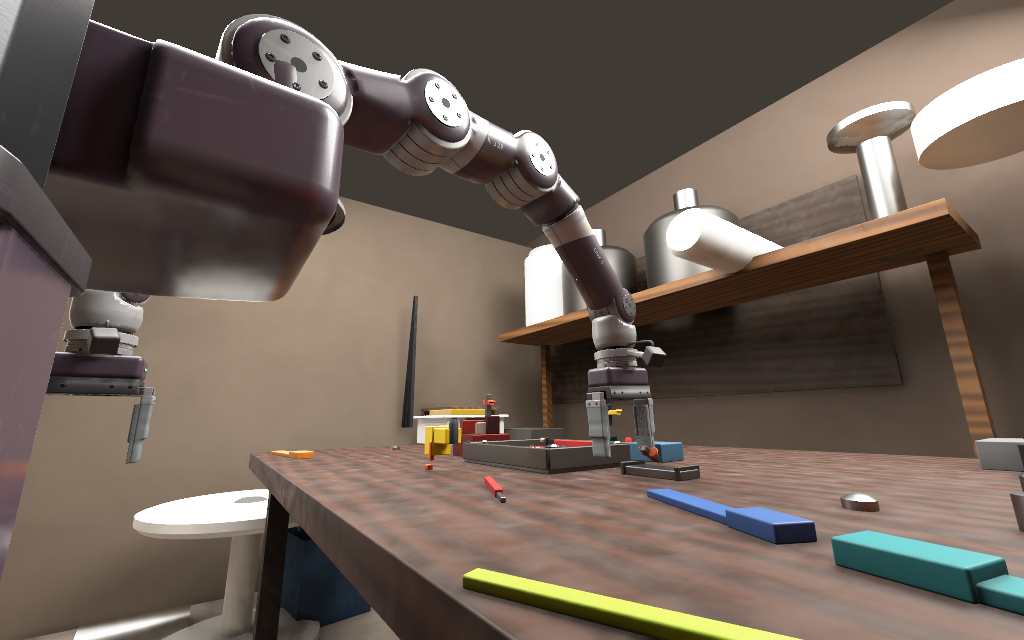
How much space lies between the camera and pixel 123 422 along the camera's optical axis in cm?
200.2

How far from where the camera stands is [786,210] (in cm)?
203.7

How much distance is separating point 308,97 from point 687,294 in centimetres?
190.5

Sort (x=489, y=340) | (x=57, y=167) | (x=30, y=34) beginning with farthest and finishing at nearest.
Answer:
(x=489, y=340) > (x=57, y=167) > (x=30, y=34)

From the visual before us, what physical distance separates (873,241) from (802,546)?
4.779ft

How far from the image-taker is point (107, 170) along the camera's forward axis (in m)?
0.19

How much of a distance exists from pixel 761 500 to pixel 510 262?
10.263 ft

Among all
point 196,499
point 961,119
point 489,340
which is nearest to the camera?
point 961,119

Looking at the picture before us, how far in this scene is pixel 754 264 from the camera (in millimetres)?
1602

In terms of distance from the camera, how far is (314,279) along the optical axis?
8.599 ft

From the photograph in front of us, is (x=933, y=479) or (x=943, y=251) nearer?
(x=933, y=479)

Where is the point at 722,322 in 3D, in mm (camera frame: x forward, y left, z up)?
(2231, -1110, -13)

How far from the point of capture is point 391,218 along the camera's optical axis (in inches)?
118.09

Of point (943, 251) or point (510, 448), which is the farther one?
point (943, 251)

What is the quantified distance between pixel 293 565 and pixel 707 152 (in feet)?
9.75

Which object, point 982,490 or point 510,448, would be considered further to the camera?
point 510,448

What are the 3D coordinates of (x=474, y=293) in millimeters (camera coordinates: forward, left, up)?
(3275, 290, 205)

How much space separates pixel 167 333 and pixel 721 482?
101.46 inches

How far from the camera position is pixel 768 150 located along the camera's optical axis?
2.16 metres

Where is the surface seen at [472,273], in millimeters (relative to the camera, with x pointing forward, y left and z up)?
(3301, 308, 363)

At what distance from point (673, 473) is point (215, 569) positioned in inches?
95.73

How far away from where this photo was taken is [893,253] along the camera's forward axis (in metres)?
1.46

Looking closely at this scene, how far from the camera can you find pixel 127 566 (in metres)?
1.92
